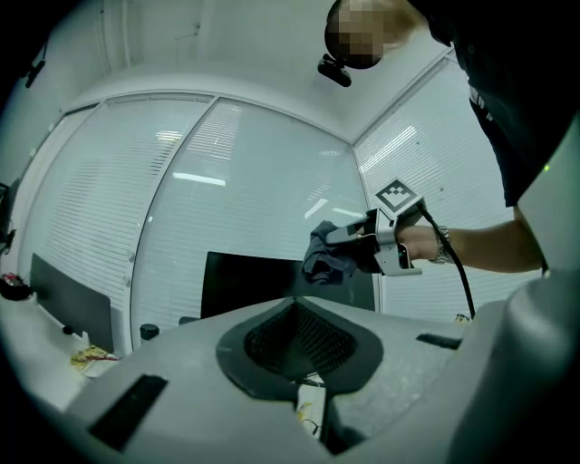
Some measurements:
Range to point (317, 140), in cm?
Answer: 100.6 centimeters
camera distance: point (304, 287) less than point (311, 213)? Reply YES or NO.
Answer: YES
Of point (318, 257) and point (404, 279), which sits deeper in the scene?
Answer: point (404, 279)
